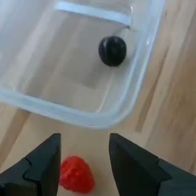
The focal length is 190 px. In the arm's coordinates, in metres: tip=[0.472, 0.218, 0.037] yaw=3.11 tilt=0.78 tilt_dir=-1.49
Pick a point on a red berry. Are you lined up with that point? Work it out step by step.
Red berry: at (75, 174)
Going straight down, the gripper lands at: (90, 157)
Offset right in the picture ~ -0.011 m
Offset up in the picture ~ -0.014 m
Picture right, in the arm's axes = (cos(yaw), sin(yaw)) = (cos(3.11), sin(3.11)) = (-1.000, 0.032)
Picture up, in the arm's axes = (-sin(yaw), cos(yaw)) = (-0.032, -1.000)
Move = offset right * picture right + offset up * picture up = -0.011 * (-1.000, 0.032) + (-0.014) * (-0.032, -1.000) = (0.011, 0.014) m
New position = tip + move = (0.472, 0.218) + (0.011, 0.014) = (0.483, 0.232) m
Distance to move = sqrt(0.011**2 + 0.014**2) = 0.018 m
Lined up (within 0.02 m)? 0.018 < 0.02, so yes
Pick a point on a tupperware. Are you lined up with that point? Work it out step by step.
Tupperware: at (52, 111)
Going straight down, the gripper lands at: (90, 157)
Offset right in the picture ~ -0.031 m
Offset up in the picture ~ 0.039 m
Picture right, in the arm's axes = (cos(yaw), sin(yaw)) = (cos(3.11), sin(3.11)) = (-1.000, 0.032)
Picture up, in the arm's axes = (-sin(yaw), cos(yaw)) = (-0.032, -1.000)
Move = offset right * picture right + offset up * picture up = -0.031 * (-1.000, 0.032) + 0.039 * (-0.032, -1.000) = (0.030, -0.040) m
New position = tip + move = (0.472, 0.218) + (0.030, -0.040) = (0.502, 0.178) m
Distance to move = sqrt(0.030**2 + (-0.040)**2) = 0.050 m
Lined up (within 0.02 m)? 0.050 >= 0.02, so no
